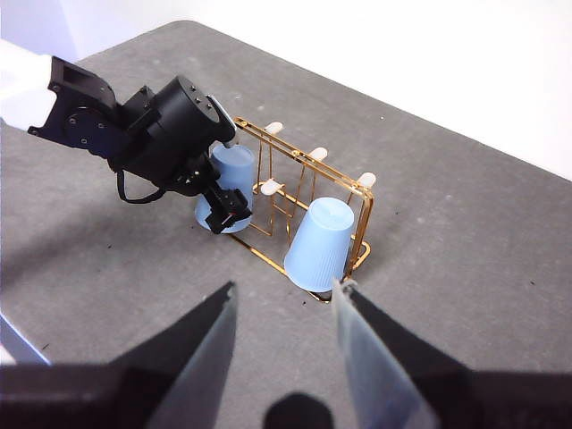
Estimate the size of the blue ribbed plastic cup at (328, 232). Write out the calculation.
Physical size ≈ 12.4 cm
Edge pixels: (304, 289), (342, 202)
Size in the image = √((342 - 304)² + (289 - 202)²) = 95 px
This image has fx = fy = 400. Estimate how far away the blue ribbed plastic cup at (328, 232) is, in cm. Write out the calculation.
Depth = focal length · physical size / size in the image = 400 · 12.4 / 95 = 52.2 cm
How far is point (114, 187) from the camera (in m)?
0.669
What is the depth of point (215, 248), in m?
0.605
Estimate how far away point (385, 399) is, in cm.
8.8
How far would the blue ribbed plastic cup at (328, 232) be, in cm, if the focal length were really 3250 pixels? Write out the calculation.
Depth = focal length · physical size / size in the image = 3250 · 12.4 / 95 = 424.2 cm
